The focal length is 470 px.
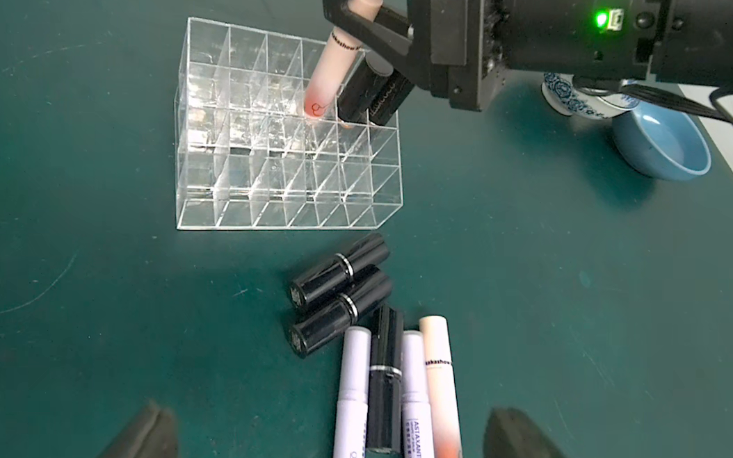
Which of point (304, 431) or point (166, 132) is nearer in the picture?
point (304, 431)

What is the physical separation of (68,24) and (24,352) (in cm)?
20.5

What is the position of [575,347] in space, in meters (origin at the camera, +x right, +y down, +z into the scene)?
(0.161, 0.084, 0.393)

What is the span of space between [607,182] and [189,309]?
17.45 inches

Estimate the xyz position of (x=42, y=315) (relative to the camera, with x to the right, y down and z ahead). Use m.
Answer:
(-0.164, 0.040, 0.229)

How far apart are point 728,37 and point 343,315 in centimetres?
21.6

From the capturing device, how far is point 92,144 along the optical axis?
0.27 m

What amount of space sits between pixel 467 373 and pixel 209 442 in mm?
174

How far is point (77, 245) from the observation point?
24.8 cm

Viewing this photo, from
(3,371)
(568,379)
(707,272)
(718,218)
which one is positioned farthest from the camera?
(718,218)

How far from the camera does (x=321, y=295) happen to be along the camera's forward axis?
29.3 cm

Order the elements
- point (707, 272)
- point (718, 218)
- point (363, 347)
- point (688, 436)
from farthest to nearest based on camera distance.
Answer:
point (718, 218) > point (707, 272) > point (688, 436) > point (363, 347)

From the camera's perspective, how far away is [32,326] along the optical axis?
0.741 feet

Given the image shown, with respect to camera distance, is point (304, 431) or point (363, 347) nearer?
point (304, 431)

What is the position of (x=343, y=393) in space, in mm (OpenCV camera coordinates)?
(-15, 86, 279)

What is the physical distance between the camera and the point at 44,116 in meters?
0.27

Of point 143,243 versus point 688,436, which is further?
point 688,436

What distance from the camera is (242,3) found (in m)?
0.38

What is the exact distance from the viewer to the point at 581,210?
1.552ft

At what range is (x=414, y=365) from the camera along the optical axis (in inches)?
11.99

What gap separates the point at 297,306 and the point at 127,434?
0.21 metres

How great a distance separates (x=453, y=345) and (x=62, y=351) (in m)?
0.24

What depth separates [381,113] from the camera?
11.81 inches
